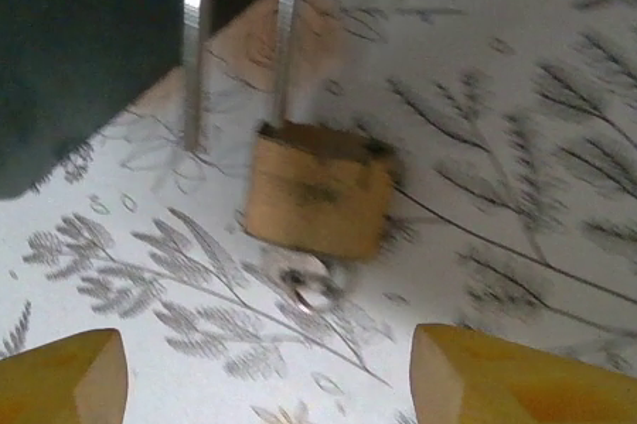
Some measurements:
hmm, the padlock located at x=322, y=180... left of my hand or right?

Right

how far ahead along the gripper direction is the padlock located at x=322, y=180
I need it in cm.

~3.1cm

